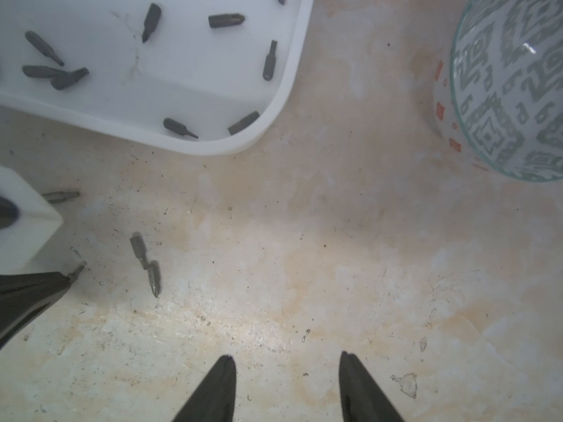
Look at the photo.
Query: Is the surface at (122, 217) more than 400 millimetres from where the picture was taken? Reply YES or NO.
Result: NO
Query: What is the depth value of the surface at (539, 307), in mm?
Result: 201
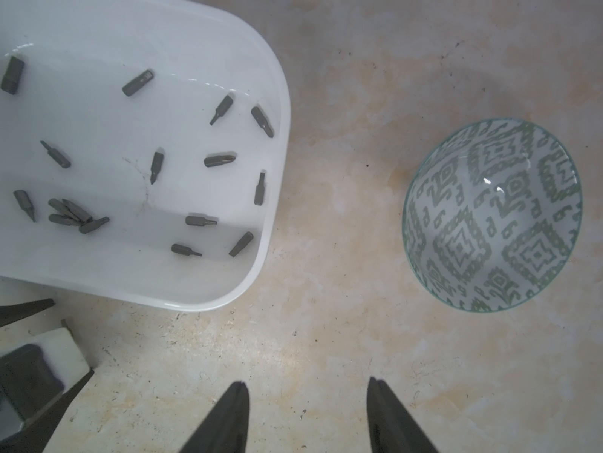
Query: Is the surface at (277, 71) more than 300 millimetres from where the picture was taken? Reply YES or NO.
Result: NO
Query: What is the depth value of the surface at (506, 338), in mm?
Result: 230
